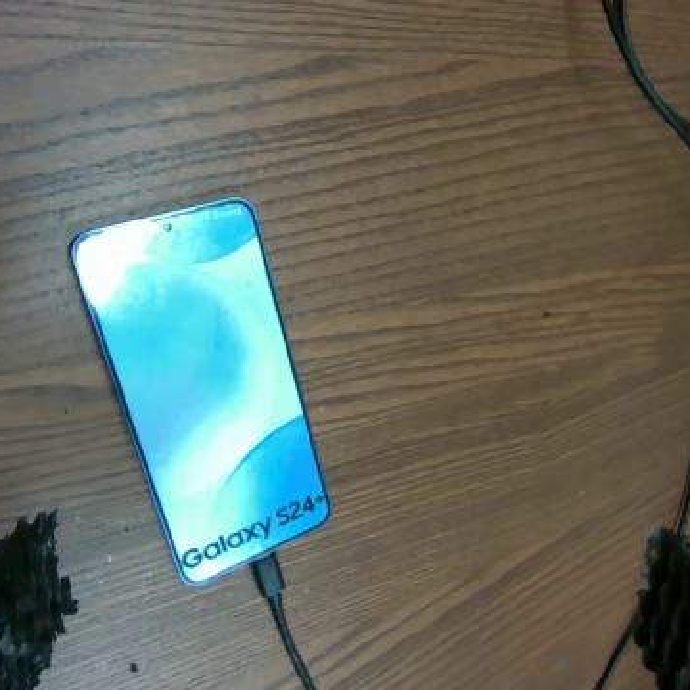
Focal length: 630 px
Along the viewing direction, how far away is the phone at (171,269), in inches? About 9.9 in.
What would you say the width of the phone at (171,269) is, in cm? I'd estimate 7.3 cm.
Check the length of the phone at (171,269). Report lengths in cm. Around 15.6 cm long.
